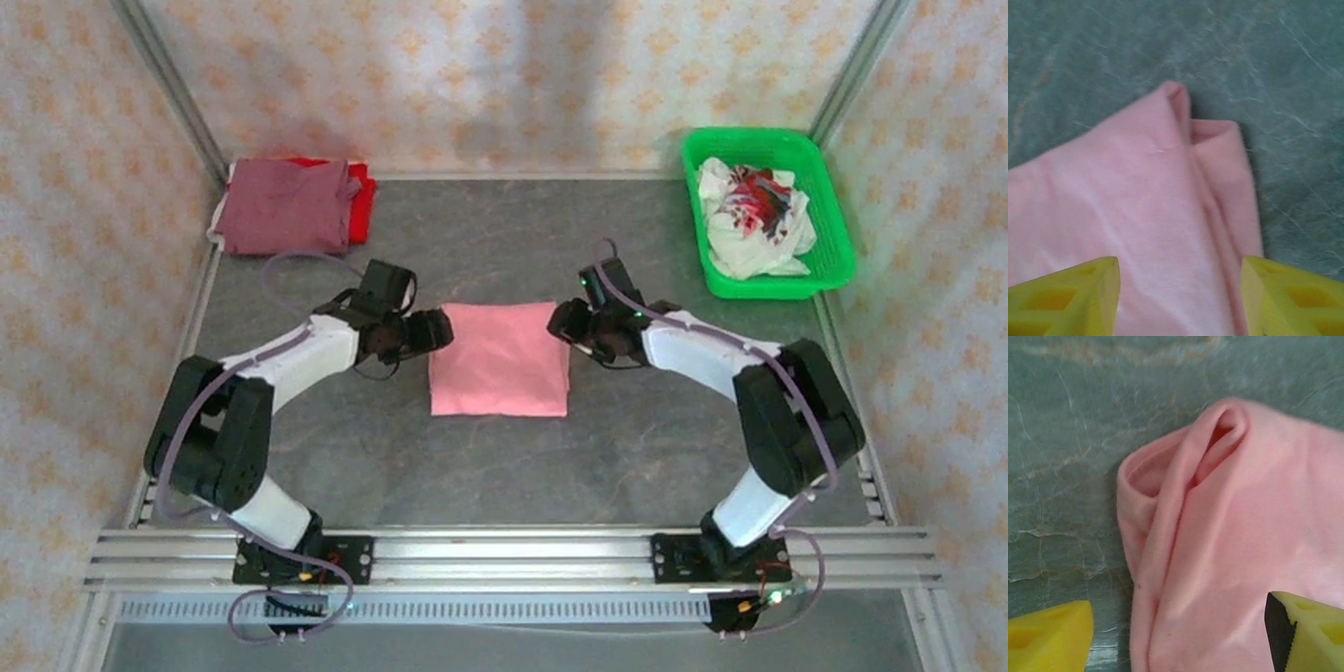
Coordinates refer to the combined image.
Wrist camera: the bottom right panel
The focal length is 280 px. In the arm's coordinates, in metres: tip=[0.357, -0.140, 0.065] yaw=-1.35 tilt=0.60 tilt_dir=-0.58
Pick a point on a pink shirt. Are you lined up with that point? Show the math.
Pink shirt: pixel (1269, 517)
Going straight down, the gripper lands at: (1143, 576)
Offset right in the picture ≈ 0.069 m
Offset up in the picture ≈ 0.023 m
Picture right, in the arm's axes = (cos(yaw), sin(yaw)) = (cos(-1.35), sin(-1.35)) = (0.219, -0.976)
Picture up, in the arm's axes = (-sin(yaw), cos(yaw)) = (0.976, 0.219)
Move = offset right × picture right + offset up × picture up = 0.069 × (0.219, -0.976) + 0.023 × (0.976, 0.219) = (0.038, -0.062) m
Target = tip + move = (0.357, -0.140) + (0.038, -0.062) = (0.395, -0.202) m
Length of the move = √(0.038² + (-0.062)²) = 0.073 m
Lined up (within 0.02 m)? 0.073 ≥ 0.02, so no
